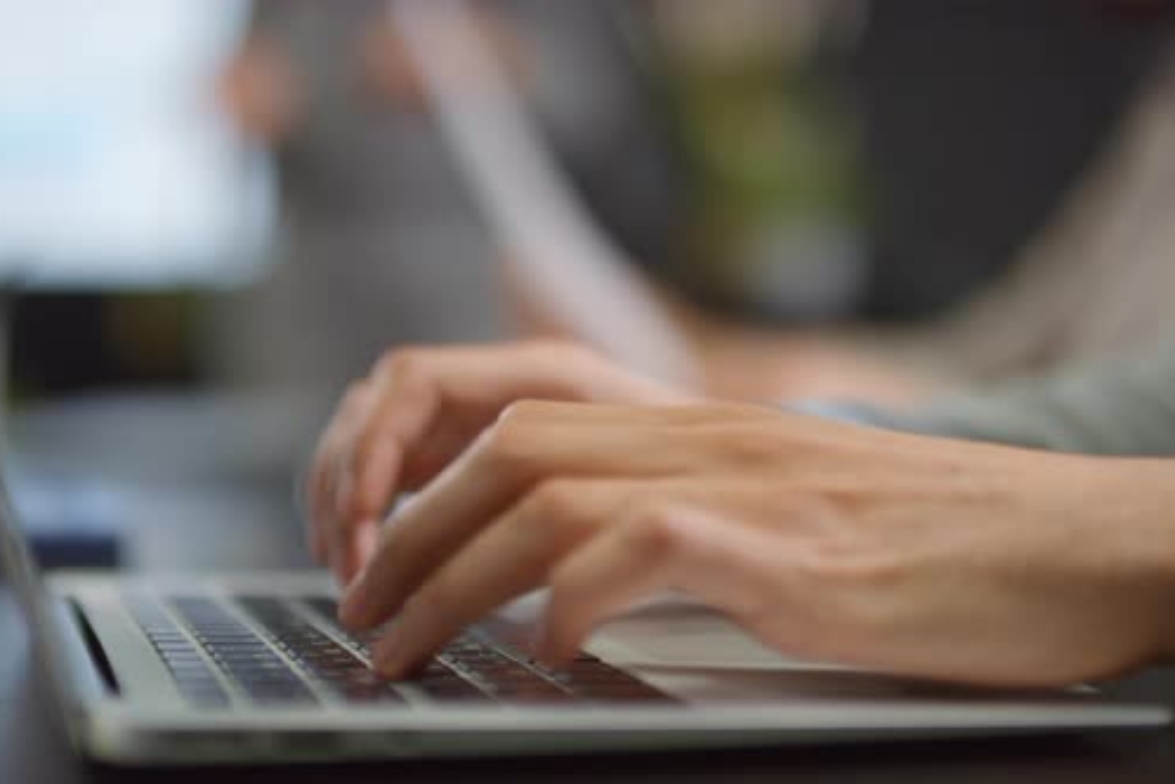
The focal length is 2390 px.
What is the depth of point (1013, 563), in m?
0.48
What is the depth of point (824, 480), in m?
0.50
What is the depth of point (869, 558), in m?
0.48
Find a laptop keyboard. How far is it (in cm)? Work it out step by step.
Position in the image: (340, 662)
Opposite edges: (142, 629), (671, 700)
Size in the image = √((671 − 142)² + (700 − 629)²) = 534 px
Real size ≈ 11.0 cm
Depth = focal length × real size / size in the image = 2390 × 11.0 / 534 = 49.2 cm
